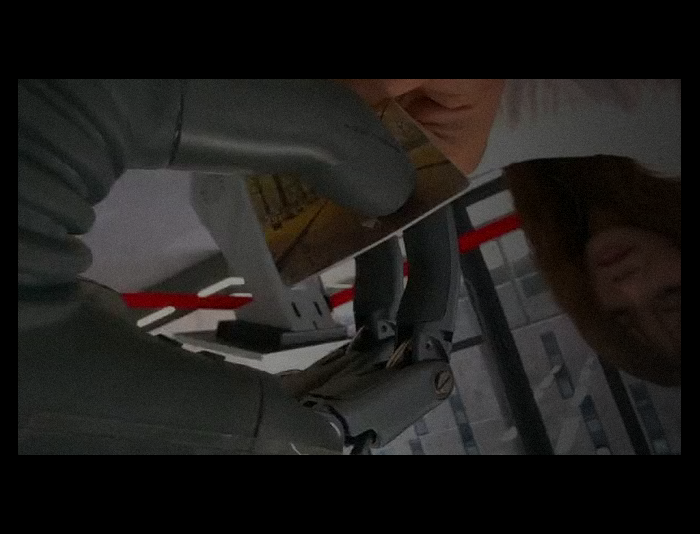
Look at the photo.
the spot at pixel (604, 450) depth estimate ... 2.47 m
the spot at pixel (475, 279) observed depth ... 2.99 m
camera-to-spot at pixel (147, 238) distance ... 2.35 m
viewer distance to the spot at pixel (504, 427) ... 2.80 m
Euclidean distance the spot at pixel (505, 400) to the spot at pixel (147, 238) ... 2.22 m
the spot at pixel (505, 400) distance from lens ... 2.82 m
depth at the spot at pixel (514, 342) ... 2.88 m
